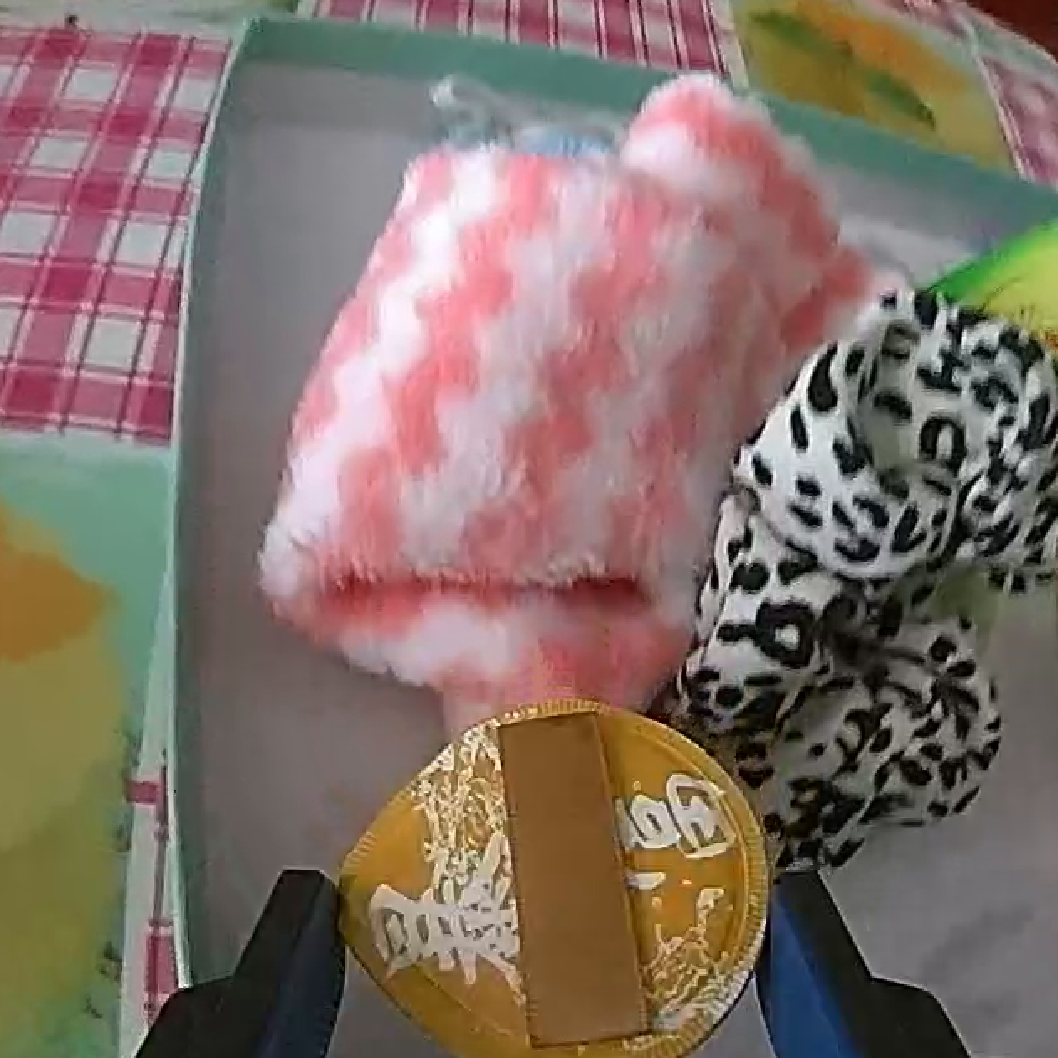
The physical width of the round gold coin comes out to 4.7 cm.
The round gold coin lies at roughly 11.9 cm from the camera.
